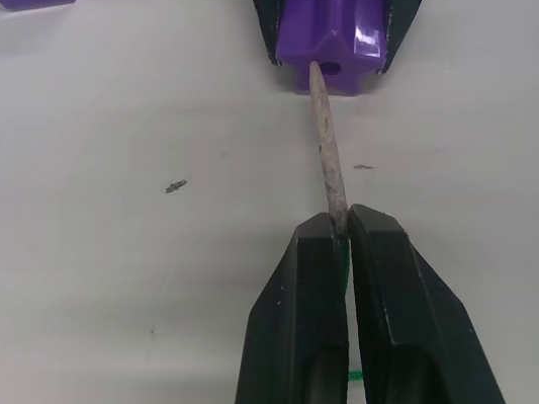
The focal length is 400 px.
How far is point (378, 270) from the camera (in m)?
0.069
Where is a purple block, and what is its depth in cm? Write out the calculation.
Location: (331, 22)
Edges: (281, 20), (383, 24)
Size in the image = √((383 − 281)² + (24 − 20)²) = 102 px
True size ≈ 3.1 cm
Distance from the camera = focal length × true size ÷ size in the image = 400 × 3.1 ÷ 102 = 12.2 cm
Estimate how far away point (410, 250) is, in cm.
7.3
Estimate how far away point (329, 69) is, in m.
0.126
